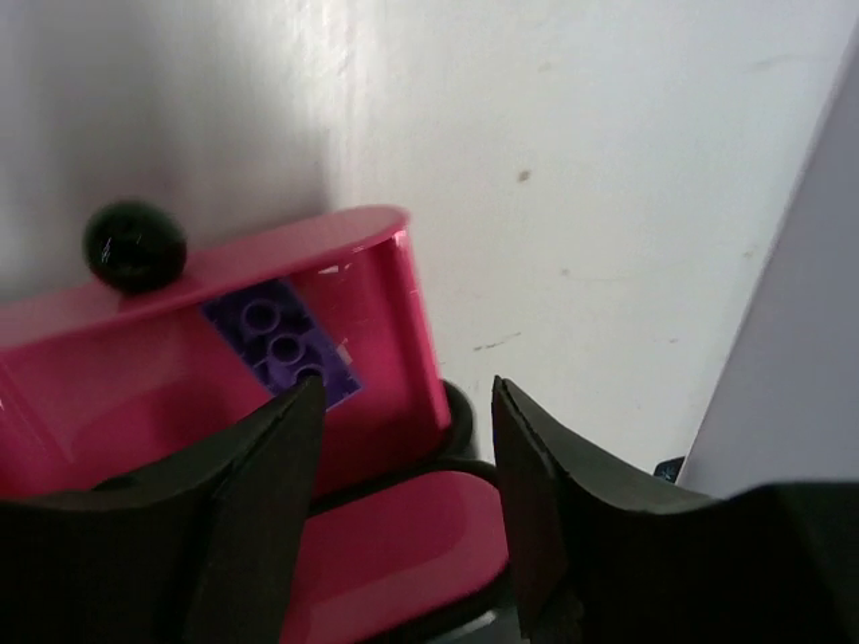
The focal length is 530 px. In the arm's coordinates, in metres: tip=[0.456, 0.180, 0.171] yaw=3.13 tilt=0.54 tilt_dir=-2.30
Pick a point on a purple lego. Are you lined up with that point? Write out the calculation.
Purple lego: pixel (283, 342)
Spot straight below the gripper: (351, 297)
Error right in the picture ≈ -0.028 m
Error up in the picture ≈ -0.013 m
Picture right, in the arm's axes = (cos(yaw), sin(yaw)) = (cos(3.13), sin(3.13)) = (-1.000, 0.012)
Picture up, in the arm's axes = (-sin(yaw), cos(yaw)) = (-0.012, -1.000)
Move = error right × picture right + error up × picture up = -0.028 × (-1.000, 0.012) + (-0.013) × (-0.012, -1.000) = (0.028, 0.013) m
New position = tip + move = (0.456, 0.180) + (0.028, 0.013) = (0.484, 0.193) m
Distance to move = √(0.028² + 0.013²) = 0.031 m
Lined up (within 0.02 m)? 0.031 ≥ 0.02, so no
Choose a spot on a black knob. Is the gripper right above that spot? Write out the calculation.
Black knob: pixel (136, 244)
Spot straight below the gripper: (351, 297)
Error right in the picture ≈ -0.067 m
Error up in the picture ≈ 0.031 m
Picture right, in the arm's axes = (cos(yaw), sin(yaw)) = (cos(3.13), sin(3.13)) = (-1.000, 0.012)
Picture up, in the arm's axes = (-sin(yaw), cos(yaw)) = (-0.012, -1.000)
Move = error right × picture right + error up × picture up = -0.067 × (-1.000, 0.012) + 0.031 × (-0.012, -1.000) = (0.067, -0.032) m
New position = tip + move = (0.456, 0.180) + (0.067, -0.032) = (0.523, 0.148) m
Distance to move = √(0.067² + (-0.032)²) = 0.074 m
Lined up (within 0.02 m)? 0.074 ≥ 0.02, so no
